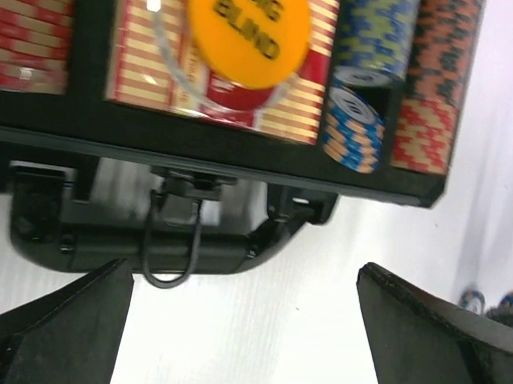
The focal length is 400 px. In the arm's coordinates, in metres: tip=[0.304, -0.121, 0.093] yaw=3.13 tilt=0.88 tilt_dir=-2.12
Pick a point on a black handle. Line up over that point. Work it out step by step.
Black handle: at (165, 246)
Going straight down, the gripper lands at: (185, 247)
Offset right in the picture ~ -0.010 m
Offset up in the picture ~ 0.002 m
Picture right, in the arm's axes = (cos(yaw), sin(yaw)) = (cos(3.13), sin(3.13)) = (-1.000, 0.012)
Picture up, in the arm's axes = (-sin(yaw), cos(yaw)) = (-0.012, -1.000)
Move = offset right * picture right + offset up * picture up = -0.010 * (-1.000, 0.012) + 0.002 * (-0.012, -1.000) = (0.010, -0.002) m
Target = tip + move = (0.304, -0.121) + (0.010, -0.002) = (0.314, -0.123) m
Length of the move = sqrt(0.010**2 + (-0.002)**2) = 0.010 m
Lined up already (within 0.02 m)? 0.010 < 0.02, so yes
